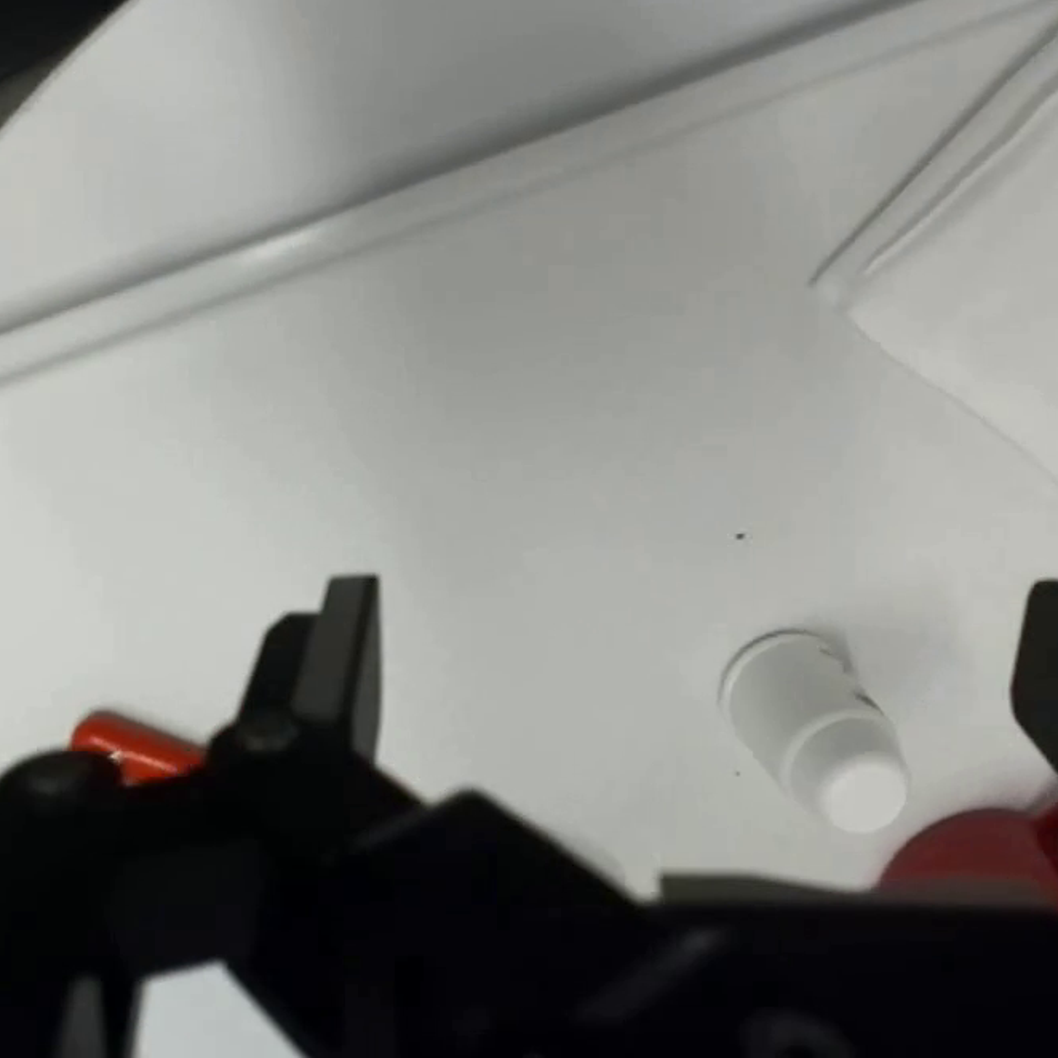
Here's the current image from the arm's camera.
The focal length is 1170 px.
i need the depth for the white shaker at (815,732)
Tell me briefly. The range from the camera to the white shaker at (815,732) is 36 cm.
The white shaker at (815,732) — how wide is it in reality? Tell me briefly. The real-world width of the white shaker at (815,732) is close to 4 cm.
